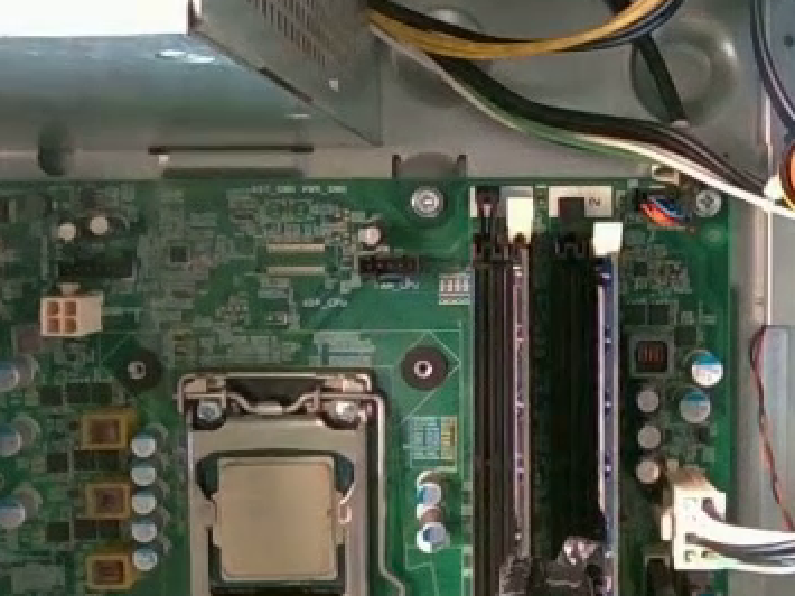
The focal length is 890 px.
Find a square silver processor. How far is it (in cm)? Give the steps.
Pixel: (274, 532)
Opposite edges: (276, 458), (276, 581)
Size in pixels = 581 - 458 = 123 px
Real size: about 3.2 cm
Depth = focal length * real size / size in pixels = 890 * 3.2 / 123 = 23.2 cm
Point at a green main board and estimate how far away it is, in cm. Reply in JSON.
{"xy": [209, 290], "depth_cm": 23.3}
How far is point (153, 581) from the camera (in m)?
0.234
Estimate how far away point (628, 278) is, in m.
0.234
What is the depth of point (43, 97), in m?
0.141
